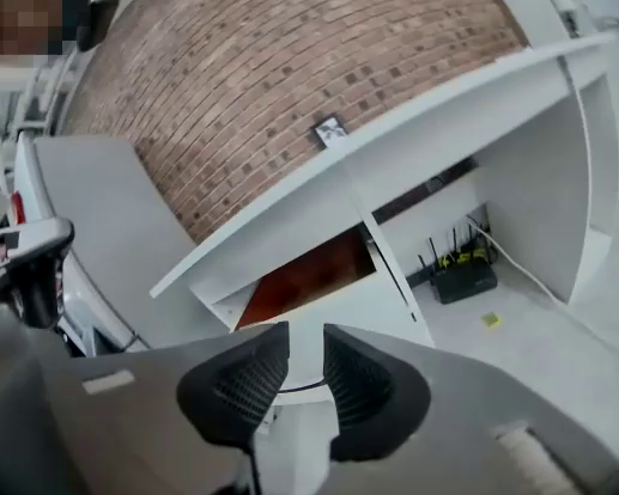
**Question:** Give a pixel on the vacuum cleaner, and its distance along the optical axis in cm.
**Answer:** Can't see any vacuum cleaner.

**Question:** how far is it the surface at (323, 225) to the router at pixel (462, 277)
[cm]
**Answer:** 83.3

